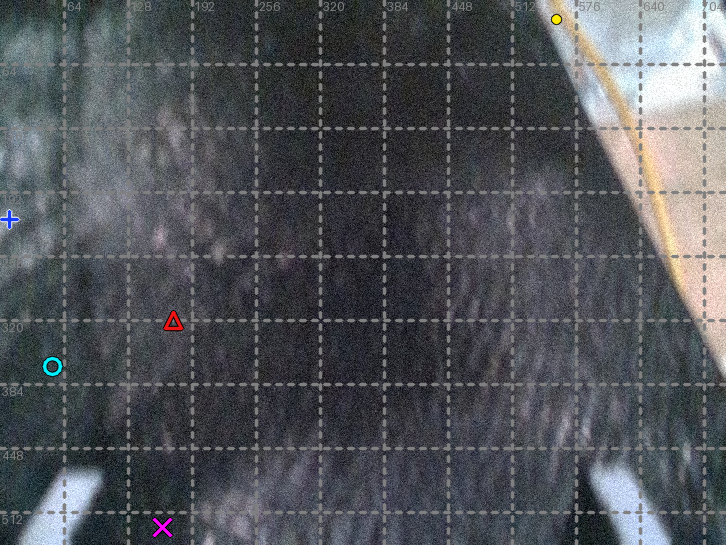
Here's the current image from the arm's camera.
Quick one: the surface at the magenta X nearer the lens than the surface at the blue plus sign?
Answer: Yes
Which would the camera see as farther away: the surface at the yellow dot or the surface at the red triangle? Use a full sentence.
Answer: In this photo, of the surface at the yellow dot and the surface at the red triangle, the more distant one is the surface at the yellow dot.
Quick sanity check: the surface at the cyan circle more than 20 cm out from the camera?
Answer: Yes
